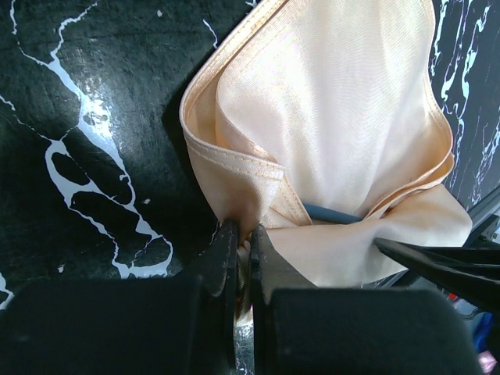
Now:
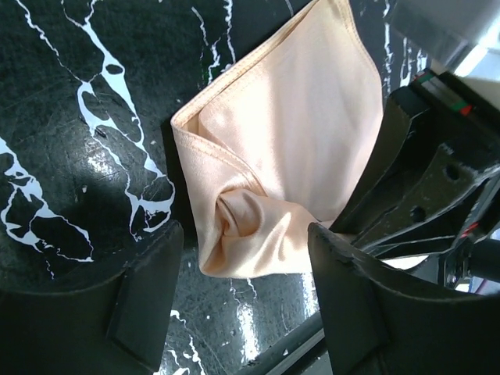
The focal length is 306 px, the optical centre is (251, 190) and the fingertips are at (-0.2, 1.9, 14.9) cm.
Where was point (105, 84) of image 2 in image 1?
[83, 140]
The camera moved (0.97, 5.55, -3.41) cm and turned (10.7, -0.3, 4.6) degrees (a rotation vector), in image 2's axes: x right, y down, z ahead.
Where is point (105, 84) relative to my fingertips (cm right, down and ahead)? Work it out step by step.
In image 1: (83, 140)
Lens distortion: small
Corrected for the turn = (83, 140) rotated by (-10.7, 0.3, -4.6) degrees = (85, 211)
Parallax in y = 211 − 84 = 127 px
Pixels from centre = 211 − 190 = 21 px
Depth = (focal length × move down − pixels from centre × move ahead) ÷ parallax = (306 × 5.55 − 21 × (-3.41)) ÷ 127 = (1698.3 − (-71.61)) ÷ 127 = 1769.91 ÷ 127 = 13.9 cm
Right of the camera = (x − centre x) × depth ÷ focal length = (105 − 251) × 13.9 ÷ 306 = -6.6 cm
Down from the camera = (y − centre y) × depth ÷ focal length = (84 − 190) × 13.9 ÷ 306 = -4.8 cm
From the fingertips = (right, down, depth) − fingertips = (-6.6, -4.8, 13.9) − (-0.2, 1.9, 14.9) = (-6.4, -6.7, -1.0) cm
Is that point where the fingertips would close? no
